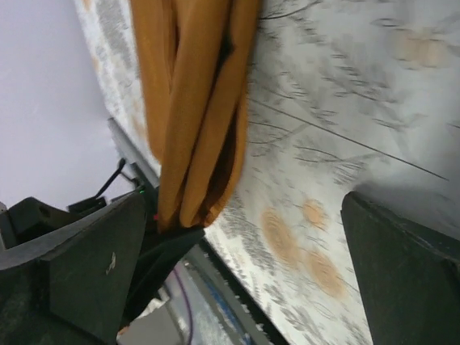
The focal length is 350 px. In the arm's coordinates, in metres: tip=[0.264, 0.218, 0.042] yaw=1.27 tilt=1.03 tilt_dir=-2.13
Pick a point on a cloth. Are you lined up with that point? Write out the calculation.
Cloth: pixel (186, 39)
Spot straight below the gripper: (314, 166)
Error right in the image: about -0.060 m
Error up in the image: about 0.049 m
Image right, in the arm's axes = (cos(yaw), sin(yaw)) = (cos(1.27), sin(1.27)) = (0.296, 0.955)
Image up, in the arm's axes = (-sin(yaw), cos(yaw)) = (-0.955, 0.296)
Move = error right * image right + error up * image up = -0.060 * (0.296, 0.955) + 0.049 * (-0.955, 0.296) = (-0.065, -0.043) m
New position = tip + move = (0.264, 0.218) + (-0.065, -0.043) = (0.199, 0.175) m
Length of the move = sqrt((-0.065)^2 + (-0.043)^2) = 0.078 m
Lined up (within 0.02 m)? 0.078 >= 0.02, so no
